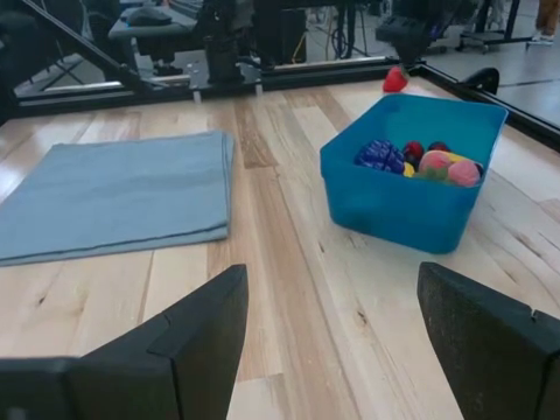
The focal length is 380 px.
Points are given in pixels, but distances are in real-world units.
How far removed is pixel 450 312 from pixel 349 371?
0.153 metres

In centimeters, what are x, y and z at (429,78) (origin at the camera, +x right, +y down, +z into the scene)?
(27.9, -24.4, 68.7)

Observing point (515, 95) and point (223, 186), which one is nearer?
point (223, 186)

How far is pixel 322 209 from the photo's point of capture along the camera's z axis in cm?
36.0

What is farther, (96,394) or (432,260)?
(432,260)

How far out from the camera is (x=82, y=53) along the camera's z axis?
605 mm

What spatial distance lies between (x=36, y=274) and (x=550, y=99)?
360.0cm

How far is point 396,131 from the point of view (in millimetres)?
412

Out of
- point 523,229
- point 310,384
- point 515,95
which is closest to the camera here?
point 310,384

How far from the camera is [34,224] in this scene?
0.365m

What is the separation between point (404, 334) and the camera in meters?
0.238

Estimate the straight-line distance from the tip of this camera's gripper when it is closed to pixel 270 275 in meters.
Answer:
0.187

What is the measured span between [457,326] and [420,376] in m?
0.155

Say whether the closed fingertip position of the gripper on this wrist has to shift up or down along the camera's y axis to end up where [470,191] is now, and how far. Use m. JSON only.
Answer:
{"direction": "up", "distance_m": 0.031}

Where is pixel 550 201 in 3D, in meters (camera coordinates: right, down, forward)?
(0.258, -0.008, 0.346)

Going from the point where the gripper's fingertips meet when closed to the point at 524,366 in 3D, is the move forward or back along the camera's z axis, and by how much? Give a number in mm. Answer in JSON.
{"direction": "back", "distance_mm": 47}

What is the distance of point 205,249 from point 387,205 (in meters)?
0.154

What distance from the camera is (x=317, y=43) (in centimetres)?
315.9

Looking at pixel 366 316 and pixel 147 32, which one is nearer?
pixel 366 316

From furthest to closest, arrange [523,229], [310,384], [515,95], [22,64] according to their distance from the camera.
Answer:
[515,95] → [22,64] → [523,229] → [310,384]

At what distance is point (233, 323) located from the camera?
0.286 feet

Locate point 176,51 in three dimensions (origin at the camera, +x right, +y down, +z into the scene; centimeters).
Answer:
(-26.2, -40.4, 97.4)

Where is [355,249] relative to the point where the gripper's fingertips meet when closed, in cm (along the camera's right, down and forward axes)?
(4.7, 1.3, 20.1)

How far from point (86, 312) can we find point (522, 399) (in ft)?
0.912

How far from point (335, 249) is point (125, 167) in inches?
10.97

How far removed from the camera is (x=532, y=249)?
0.963 feet

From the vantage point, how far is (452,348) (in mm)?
85
